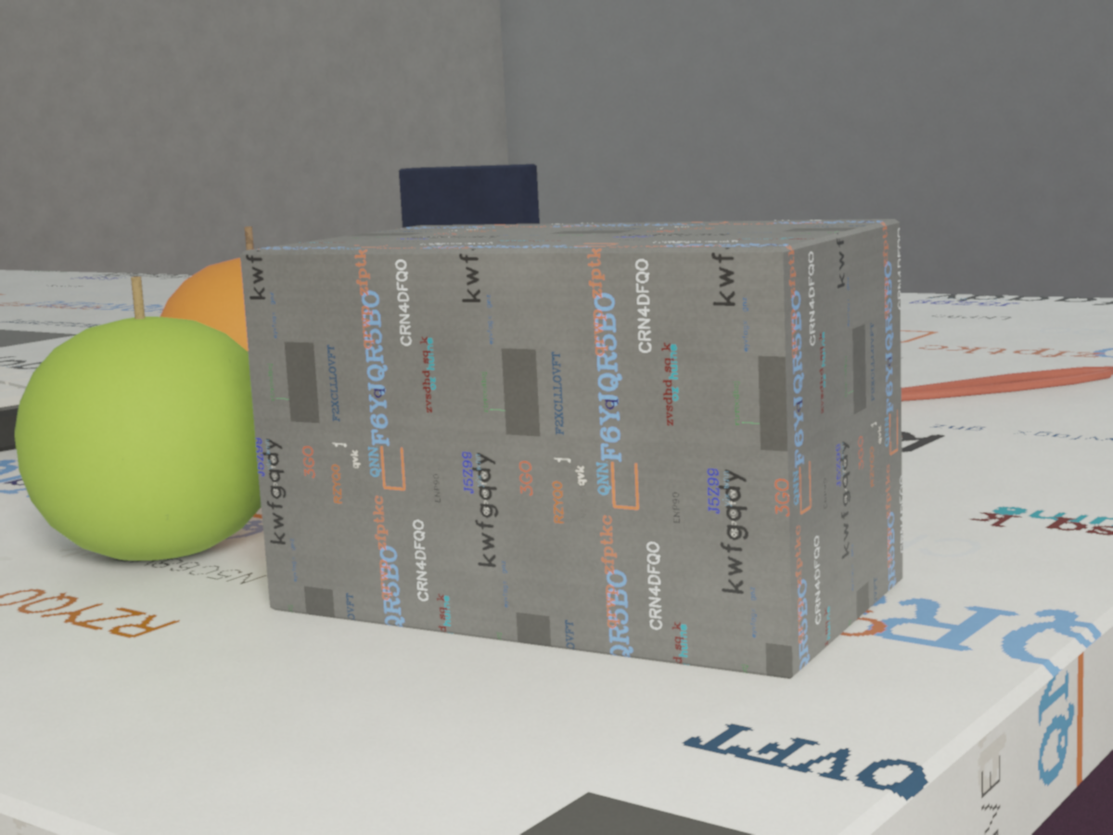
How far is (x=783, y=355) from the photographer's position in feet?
0.90

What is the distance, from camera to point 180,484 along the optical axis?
365 millimetres

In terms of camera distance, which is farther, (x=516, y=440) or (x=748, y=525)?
(x=516, y=440)

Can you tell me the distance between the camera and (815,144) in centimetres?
454.5

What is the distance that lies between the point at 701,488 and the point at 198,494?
136mm

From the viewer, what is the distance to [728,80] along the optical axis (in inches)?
184.37

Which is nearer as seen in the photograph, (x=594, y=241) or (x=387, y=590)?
(x=594, y=241)

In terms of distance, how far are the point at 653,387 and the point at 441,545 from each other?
5.9 centimetres

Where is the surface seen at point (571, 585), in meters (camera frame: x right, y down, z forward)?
(0.003, 0.032, 0.305)

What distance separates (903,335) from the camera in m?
0.71

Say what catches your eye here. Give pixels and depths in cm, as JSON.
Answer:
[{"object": "box", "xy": [585, 432], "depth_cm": 29.8}]

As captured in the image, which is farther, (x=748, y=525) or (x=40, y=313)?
(x=40, y=313)

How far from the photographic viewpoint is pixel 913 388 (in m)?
0.56

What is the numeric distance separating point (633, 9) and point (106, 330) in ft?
15.23

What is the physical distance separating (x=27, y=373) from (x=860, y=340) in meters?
0.39

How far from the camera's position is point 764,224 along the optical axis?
329mm

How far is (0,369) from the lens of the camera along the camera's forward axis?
618 mm

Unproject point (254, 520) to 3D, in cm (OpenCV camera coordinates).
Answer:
(-8.1, 2.8, 42.6)
